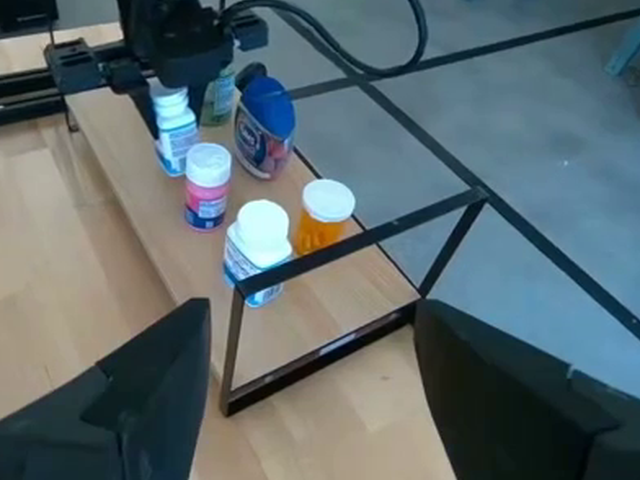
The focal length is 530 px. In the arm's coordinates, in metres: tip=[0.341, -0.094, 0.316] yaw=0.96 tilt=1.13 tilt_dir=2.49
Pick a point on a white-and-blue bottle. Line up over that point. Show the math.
White-and-blue bottle: pixel (258, 250)
Spot straight below the gripper: below the picture
Gap right in the picture: about 0.006 m
Gap up in the picture: about 0.217 m
Picture right, in the arm's axes = (cos(yaw), sin(yaw)) = (cos(0.96), sin(0.96)) = (0.574, 0.819)
Picture up, in the arm's axes = (-sin(yaw), cos(yaw)) = (-0.819, 0.574)
Move = gap right * picture right + gap up * picture up = 0.006 * (0.574, 0.819) + 0.217 * (-0.819, 0.574) = (-0.174, 0.129) m
New position = tip + move = (0.341, -0.094) + (-0.174, 0.129) = (0.167, 0.035) m
Distance to move = sqrt((-0.174)^2 + 0.129^2) = 0.217 m
Lined up before moving (within 0.02 m)? 0.217 >= 0.02, so no
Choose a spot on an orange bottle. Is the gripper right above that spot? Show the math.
Orange bottle: pixel (325, 216)
Spot straight below the gripper: below the picture
Gap right in the picture: about 0.065 m
Gap up in the picture: about 0.270 m
Picture right, in the arm's axes = (cos(yaw), sin(yaw)) = (cos(0.96), sin(0.96)) = (0.574, 0.819)
Picture up, in the arm's axes = (-sin(yaw), cos(yaw)) = (-0.819, 0.574)
Move = gap right * picture right + gap up * picture up = 0.065 * (0.574, 0.819) + 0.270 * (-0.819, 0.574) = (-0.184, 0.208) m
New position = tip + move = (0.341, -0.094) + (-0.184, 0.208) = (0.157, 0.114) m
Distance to move = sqrt((-0.184)^2 + 0.208^2) = 0.278 m
Lined up (within 0.02 m)? 0.278 >= 0.02, so no
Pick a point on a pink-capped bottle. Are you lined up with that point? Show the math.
Pink-capped bottle: pixel (206, 182)
Spot straight below the gripper: below the picture
Gap right in the picture: about -0.040 m
Gap up in the picture: about 0.291 m
Picture right, in the arm's axes = (cos(yaw), sin(yaw)) = (cos(0.96), sin(0.96)) = (0.574, 0.819)
Picture up, in the arm's axes = (-sin(yaw), cos(yaw)) = (-0.819, 0.574)
Move = gap right * picture right + gap up * picture up = -0.040 * (0.574, 0.819) + 0.291 * (-0.819, 0.574) = (-0.261, 0.134) m
New position = tip + move = (0.341, -0.094) + (-0.261, 0.134) = (0.080, 0.040) m
Distance to move = sqrt((-0.261)^2 + 0.134^2) = 0.293 m
Lined up (within 0.02 m)? 0.293 >= 0.02, so no
